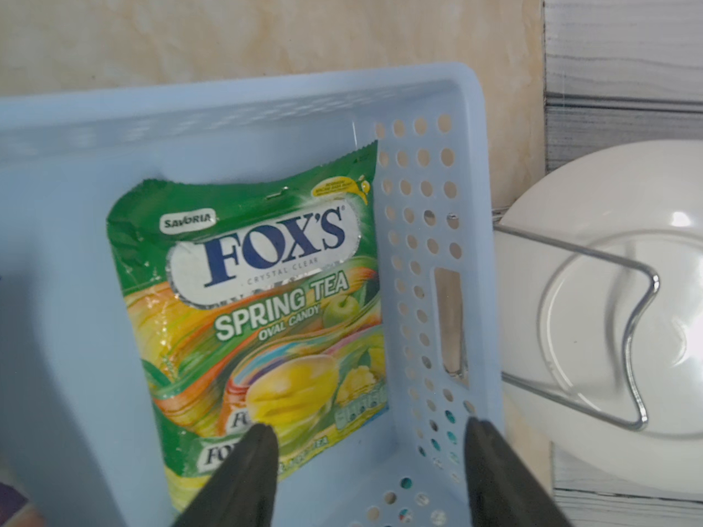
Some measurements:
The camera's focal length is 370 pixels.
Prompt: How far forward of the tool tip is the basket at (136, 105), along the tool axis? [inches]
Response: around 1.0 inches

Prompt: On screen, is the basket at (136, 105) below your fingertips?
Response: no

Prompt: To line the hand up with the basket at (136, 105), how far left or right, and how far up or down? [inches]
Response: left: 2.2 inches, then up: 2.8 inches

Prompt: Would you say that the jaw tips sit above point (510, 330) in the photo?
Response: no

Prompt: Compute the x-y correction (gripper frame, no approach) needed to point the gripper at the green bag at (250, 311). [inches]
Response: left: 2.2 inches, then down: 0.9 inches

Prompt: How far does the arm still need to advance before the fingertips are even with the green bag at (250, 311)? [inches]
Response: around 2.8 inches

